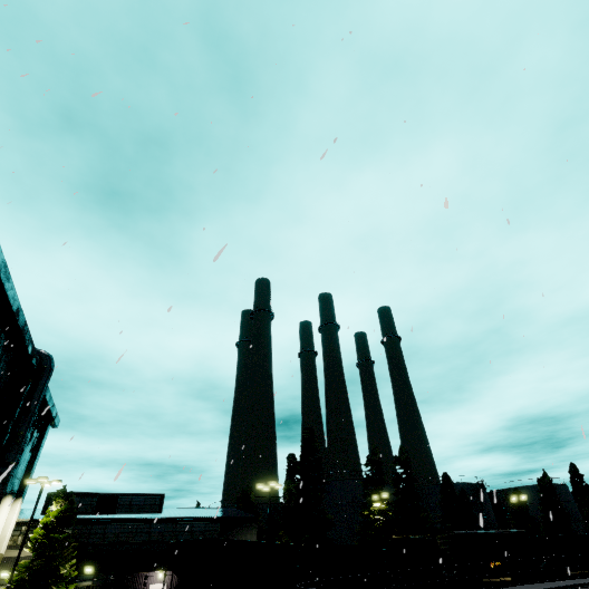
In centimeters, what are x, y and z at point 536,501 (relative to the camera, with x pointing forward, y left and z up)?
(6384, -4608, -3960)

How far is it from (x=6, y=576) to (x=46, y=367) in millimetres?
18814

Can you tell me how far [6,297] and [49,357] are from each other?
843 cm

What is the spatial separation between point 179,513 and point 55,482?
14.0 metres

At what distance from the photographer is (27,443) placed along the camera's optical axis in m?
29.8

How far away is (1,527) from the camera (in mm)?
27536

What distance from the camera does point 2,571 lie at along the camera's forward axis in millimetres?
28720

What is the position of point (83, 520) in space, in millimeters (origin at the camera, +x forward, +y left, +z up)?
(32275, 19155, -20792)

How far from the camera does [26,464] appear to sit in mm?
30573

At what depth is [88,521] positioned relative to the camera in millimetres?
32465

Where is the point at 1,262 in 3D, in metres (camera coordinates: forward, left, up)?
(18.01, 14.10, 1.42)

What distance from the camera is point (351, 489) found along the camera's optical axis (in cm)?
5029

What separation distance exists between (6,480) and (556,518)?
75133 millimetres

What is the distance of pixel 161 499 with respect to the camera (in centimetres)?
3791

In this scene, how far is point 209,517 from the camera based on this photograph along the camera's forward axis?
35.7 metres

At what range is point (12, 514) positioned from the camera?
28491 millimetres
